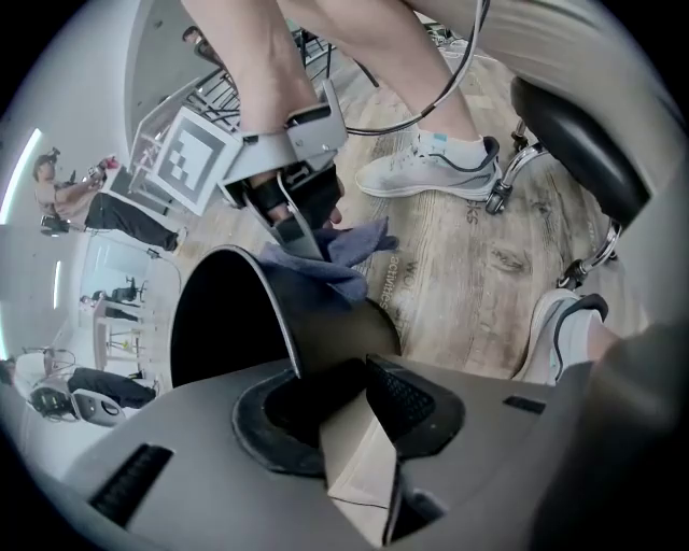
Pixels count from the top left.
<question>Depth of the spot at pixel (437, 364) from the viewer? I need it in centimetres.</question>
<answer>approximately 23.3 cm</answer>
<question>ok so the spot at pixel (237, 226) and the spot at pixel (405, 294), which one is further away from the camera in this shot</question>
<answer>the spot at pixel (237, 226)</answer>
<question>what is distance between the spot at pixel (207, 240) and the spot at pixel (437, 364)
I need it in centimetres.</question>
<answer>approximately 116.8 cm</answer>
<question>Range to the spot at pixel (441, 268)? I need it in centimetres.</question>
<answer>approximately 26.6 cm</answer>
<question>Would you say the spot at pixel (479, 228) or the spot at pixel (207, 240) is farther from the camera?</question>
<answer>the spot at pixel (207, 240)</answer>
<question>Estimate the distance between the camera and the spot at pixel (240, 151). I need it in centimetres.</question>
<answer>approximately 8.5 cm</answer>
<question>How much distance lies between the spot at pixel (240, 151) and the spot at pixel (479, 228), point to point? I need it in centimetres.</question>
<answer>approximately 36.4 cm</answer>
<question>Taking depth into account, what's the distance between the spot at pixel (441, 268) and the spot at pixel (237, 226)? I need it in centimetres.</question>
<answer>approximately 76.9 cm</answer>
